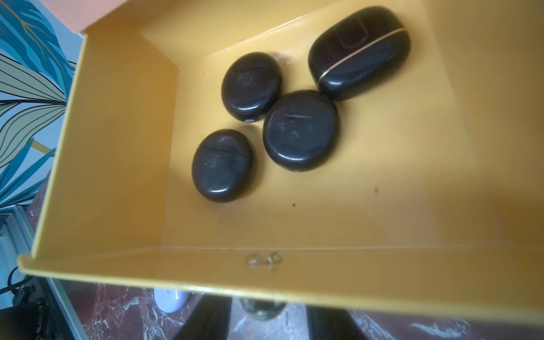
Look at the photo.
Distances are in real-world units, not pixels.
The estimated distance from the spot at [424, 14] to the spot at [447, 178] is 9 cm.
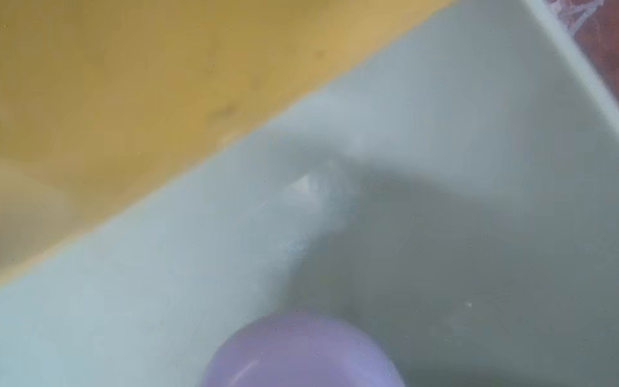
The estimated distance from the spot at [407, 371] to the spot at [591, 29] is 15 cm.
